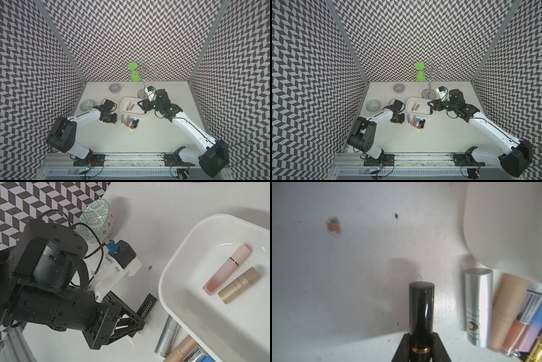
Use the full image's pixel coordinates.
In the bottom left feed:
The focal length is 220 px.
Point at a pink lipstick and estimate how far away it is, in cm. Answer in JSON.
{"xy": [227, 269], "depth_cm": 34.8}
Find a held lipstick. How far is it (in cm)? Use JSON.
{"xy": [147, 305], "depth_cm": 40.9}
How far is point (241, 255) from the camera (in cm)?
34.4
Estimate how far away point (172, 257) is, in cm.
35.5
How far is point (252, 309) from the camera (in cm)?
31.7
